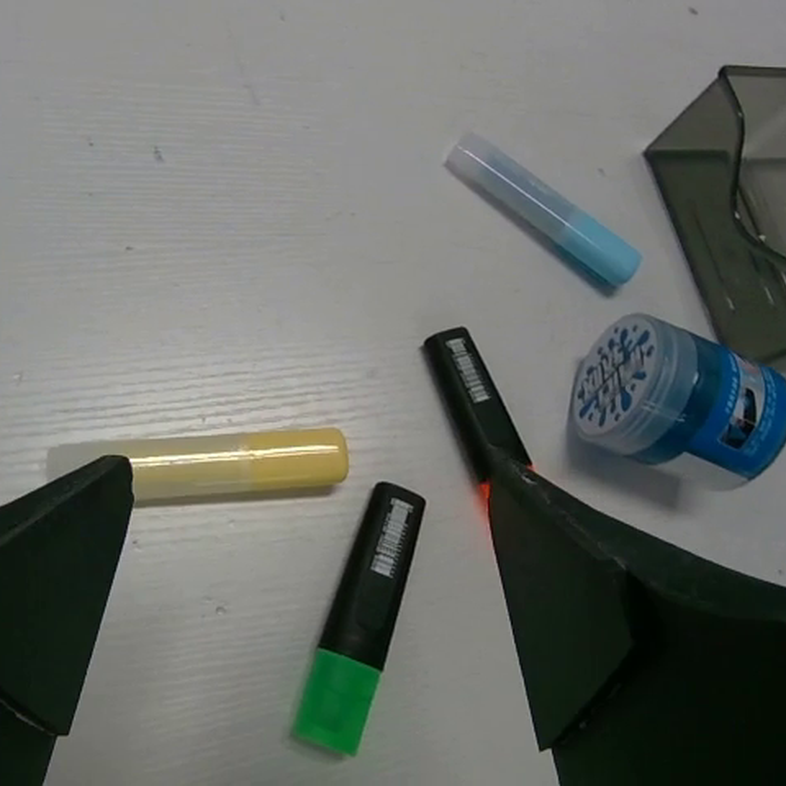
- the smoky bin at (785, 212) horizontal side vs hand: right
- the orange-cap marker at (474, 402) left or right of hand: right
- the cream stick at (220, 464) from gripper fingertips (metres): 0.111
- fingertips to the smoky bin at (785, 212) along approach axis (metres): 0.276
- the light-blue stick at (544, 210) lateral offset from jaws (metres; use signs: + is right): 0.118
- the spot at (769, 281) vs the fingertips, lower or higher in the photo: higher
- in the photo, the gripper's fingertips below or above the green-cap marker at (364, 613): above
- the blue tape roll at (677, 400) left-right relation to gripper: right
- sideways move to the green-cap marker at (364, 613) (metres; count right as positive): 0.019
